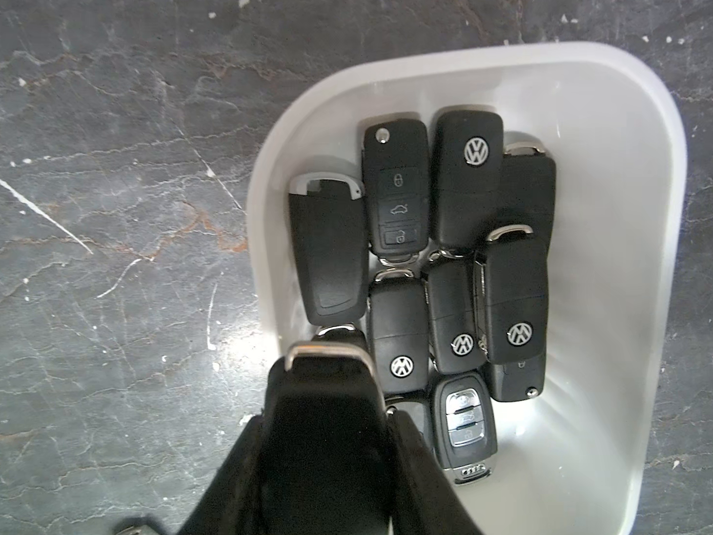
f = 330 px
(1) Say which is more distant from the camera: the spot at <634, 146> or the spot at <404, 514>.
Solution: spot at <634, 146>
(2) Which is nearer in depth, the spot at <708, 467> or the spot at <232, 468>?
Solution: spot at <232, 468>
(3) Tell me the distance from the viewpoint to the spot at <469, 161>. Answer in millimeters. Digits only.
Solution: 161
